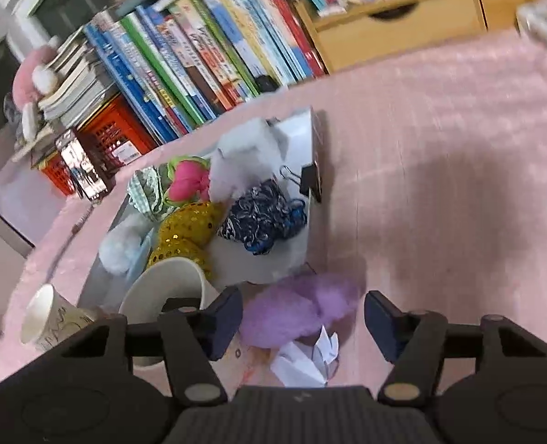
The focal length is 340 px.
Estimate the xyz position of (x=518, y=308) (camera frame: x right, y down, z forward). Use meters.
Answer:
(0.146, 0.054, 0.162)

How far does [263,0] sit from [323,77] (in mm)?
160

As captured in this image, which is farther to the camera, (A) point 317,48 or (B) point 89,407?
(A) point 317,48

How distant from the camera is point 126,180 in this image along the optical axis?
25.00 inches

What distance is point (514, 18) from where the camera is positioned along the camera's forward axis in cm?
32.8

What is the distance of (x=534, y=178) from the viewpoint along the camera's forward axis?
20.5cm

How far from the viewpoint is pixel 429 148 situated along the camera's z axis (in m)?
0.285

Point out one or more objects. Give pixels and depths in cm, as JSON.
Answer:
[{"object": "crumpled white paper", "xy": [308, 356], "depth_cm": 19.4}, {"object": "dark patterned cloth", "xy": [262, 219], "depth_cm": 28.6}]

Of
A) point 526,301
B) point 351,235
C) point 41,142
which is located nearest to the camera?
point 526,301

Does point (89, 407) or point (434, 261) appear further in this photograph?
point (434, 261)

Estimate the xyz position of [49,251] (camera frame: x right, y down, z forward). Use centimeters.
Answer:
(-49.7, 6.9, 63.6)

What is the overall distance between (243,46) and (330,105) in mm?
222

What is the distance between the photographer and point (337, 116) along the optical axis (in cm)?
39.4

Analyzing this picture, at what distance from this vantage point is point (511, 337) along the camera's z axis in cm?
6.9

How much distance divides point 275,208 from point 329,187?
63 millimetres

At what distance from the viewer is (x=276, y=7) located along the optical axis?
0.453 metres

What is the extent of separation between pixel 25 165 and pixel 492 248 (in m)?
0.961

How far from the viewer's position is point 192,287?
209 mm
